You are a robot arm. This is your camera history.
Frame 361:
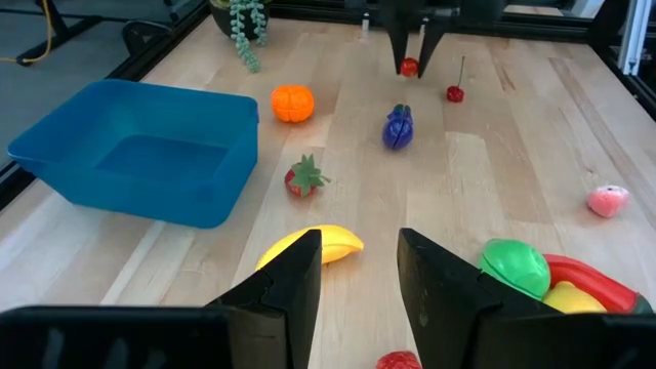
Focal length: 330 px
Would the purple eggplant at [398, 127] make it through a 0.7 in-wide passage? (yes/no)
no
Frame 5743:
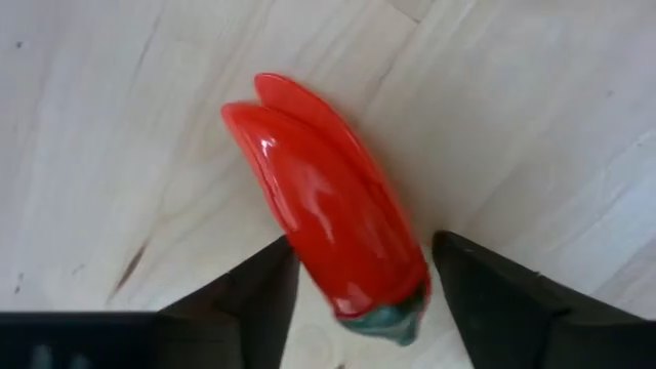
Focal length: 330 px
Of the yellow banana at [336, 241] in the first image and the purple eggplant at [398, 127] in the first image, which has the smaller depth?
the yellow banana
